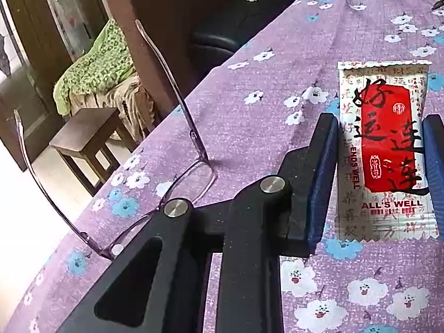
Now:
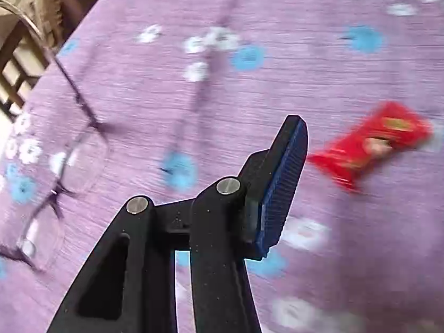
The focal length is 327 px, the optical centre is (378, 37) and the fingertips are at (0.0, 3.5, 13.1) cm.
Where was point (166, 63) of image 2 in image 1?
[269, 116]
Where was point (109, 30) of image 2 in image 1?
[217, 96]
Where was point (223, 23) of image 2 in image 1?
[315, 84]
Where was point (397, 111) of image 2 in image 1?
out of view
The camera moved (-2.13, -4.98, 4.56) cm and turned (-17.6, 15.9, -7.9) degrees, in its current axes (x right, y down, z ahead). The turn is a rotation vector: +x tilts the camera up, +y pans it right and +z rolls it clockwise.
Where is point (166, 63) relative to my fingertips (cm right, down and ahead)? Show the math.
Same point in image 1: (269, 116)
Lens distortion: noticeable, but triangulation still works here
Without the rotation = (269, 116) rotated by (17.6, -15.9, 7.9) degrees = (154, -7)
Parallax in y = -7 − 63 = -70 px
Pixels from centre = -7 − 37 = -44 px
Depth = (focal length × move down − pixels from centre × move ahead) / parallax = (327 × (-4.98) − (-44) × 4.56) / (-70) = (-1628.46 − (-200.64)) / (-70) = -1427.82 / (-70) = 20.4 cm
Right of the camera ≈ -15.6 cm
Down from the camera ≈ 2.0 cm
From the fingertips = (right, down, depth) − fingertips = (-15.6, 2.0, 20.4) − (0.0, 3.5, 13.1) = (-15.6, -1.5, 7.3) cm
If I closed now, would that point be between the fingertips? no
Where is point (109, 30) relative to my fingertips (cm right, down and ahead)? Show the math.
Same point in image 1: (217, 96)
Lens distortion: too large to triangulate
Depth by eye ≈ 21.6 cm
Right of the camera ≈ -23.7 cm
Down from the camera ≈ -0.6 cm
From the fingertips = (right, down, depth) − fingertips = (-23.7, -0.6, 21.6) − (0.0, 3.5, 13.1) = (-23.7, -4.1, 8.5) cm
If I closed now, would that point be between the fingertips? no
